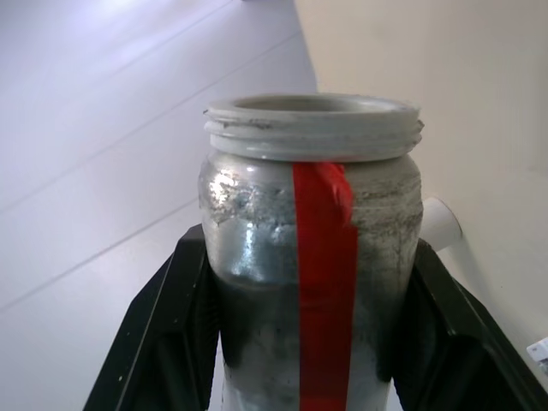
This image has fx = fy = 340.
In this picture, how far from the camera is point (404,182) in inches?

approx. 2.4in

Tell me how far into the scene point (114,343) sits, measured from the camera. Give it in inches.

approx. 2.3in

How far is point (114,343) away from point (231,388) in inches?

approx. 1.3in

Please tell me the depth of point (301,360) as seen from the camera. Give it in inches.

approx. 2.5in

